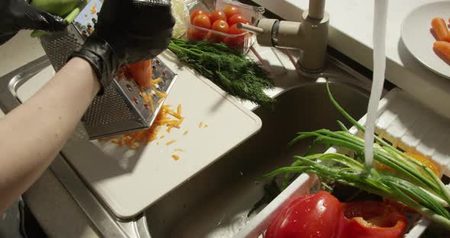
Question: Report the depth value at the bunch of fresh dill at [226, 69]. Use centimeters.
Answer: The camera is 109.7 centimeters from the bunch of fresh dill at [226, 69].

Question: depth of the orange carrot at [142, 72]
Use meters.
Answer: Maybe 0.987 meters.

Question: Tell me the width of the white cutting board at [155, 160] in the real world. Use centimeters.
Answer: It's about 30.7 centimeters across.

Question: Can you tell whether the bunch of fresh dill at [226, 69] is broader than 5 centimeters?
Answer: yes

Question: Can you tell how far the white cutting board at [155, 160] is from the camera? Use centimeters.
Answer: Its depth is about 96.9 centimeters.

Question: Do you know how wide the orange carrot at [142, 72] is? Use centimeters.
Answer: Approximately 3.7 centimeters.

